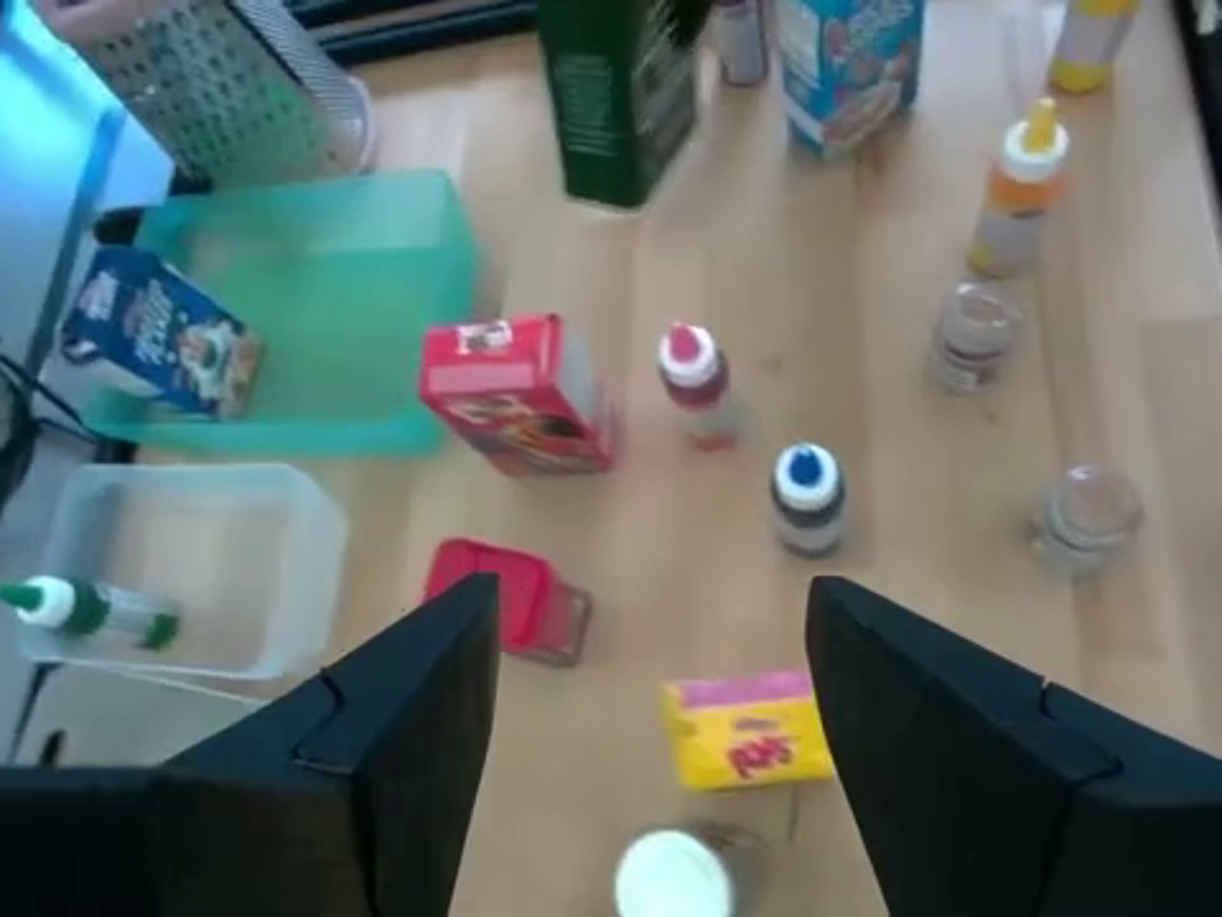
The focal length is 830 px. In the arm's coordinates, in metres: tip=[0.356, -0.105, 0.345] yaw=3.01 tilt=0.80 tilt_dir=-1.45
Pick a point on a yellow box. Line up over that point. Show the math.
Yellow box: at (744, 739)
Where the gripper would land: (759, 754)
Offset right in the picture: about -0.005 m
Offset up in the picture: about 0.005 m
Picture right, in the arm's axes = (cos(yaw), sin(yaw)) = (cos(3.01), sin(3.01)) = (-0.991, 0.131)
Picture up, in the arm's axes = (-sin(yaw), cos(yaw)) = (-0.131, -0.991)
Move = offset right * picture right + offset up * picture up = -0.005 * (-0.991, 0.131) + 0.005 * (-0.131, -0.991) = (0.004, -0.006) m
Target = tip + move = (0.356, -0.105) + (0.004, -0.006) = (0.360, -0.111) m
Distance to move = sqrt(0.004^2 + (-0.006)^2) = 0.007 m
Lined up before moving (within 0.02 m)? 0.007 < 0.02, so yes
